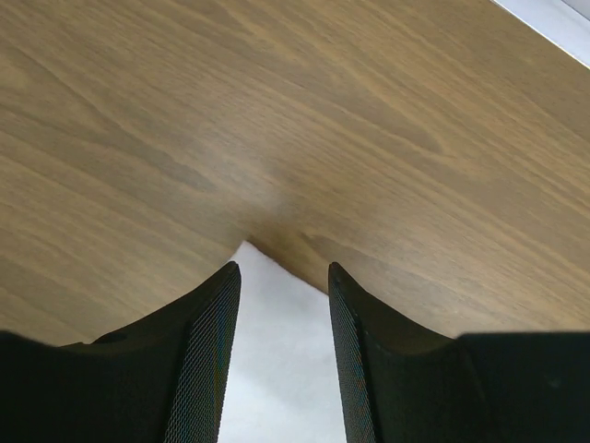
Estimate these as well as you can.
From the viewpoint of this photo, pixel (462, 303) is 7.4 in away.
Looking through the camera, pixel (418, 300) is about 7.4 in away.
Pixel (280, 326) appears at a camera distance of 7.4 in.
